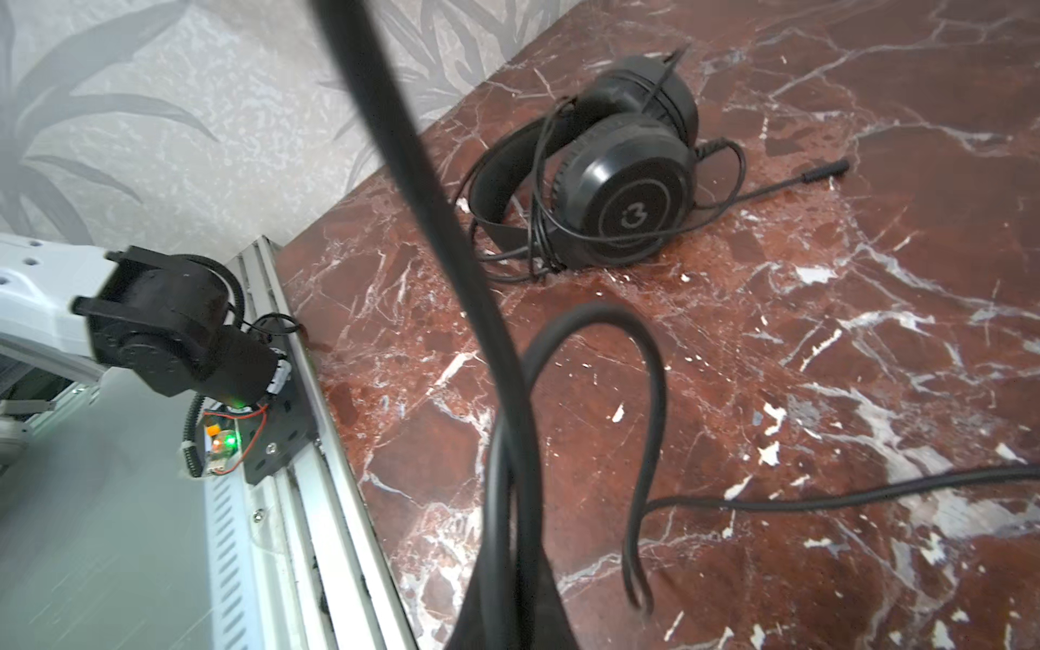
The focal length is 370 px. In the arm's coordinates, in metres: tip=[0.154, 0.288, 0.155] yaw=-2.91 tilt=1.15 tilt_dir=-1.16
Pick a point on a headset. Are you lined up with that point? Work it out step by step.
Headset: pixel (626, 127)
Going straight down, the gripper lands at: (598, 583)
Offset right in the image ≈ 0.072 m
Offset up in the image ≈ 0.224 m
Image right, in the arm's axes = (cos(yaw), sin(yaw)) = (cos(-2.91), sin(-2.91)) = (-0.973, -0.230)
Image up, in the arm's axes = (-sin(yaw), cos(yaw)) = (0.230, -0.973)
Move = offset right × image right + offset up × image up = 0.072 × (-0.973, -0.230) + 0.224 × (0.230, -0.973) = (-0.019, -0.235) m
Goal = tip + move = (0.154, 0.288) + (-0.019, -0.235) = (0.135, 0.053) m
Distance to move = √((-0.019)² + (-0.235)²) = 0.236 m
Lined up (within 0.02 m)? 0.236 ≥ 0.02, so no
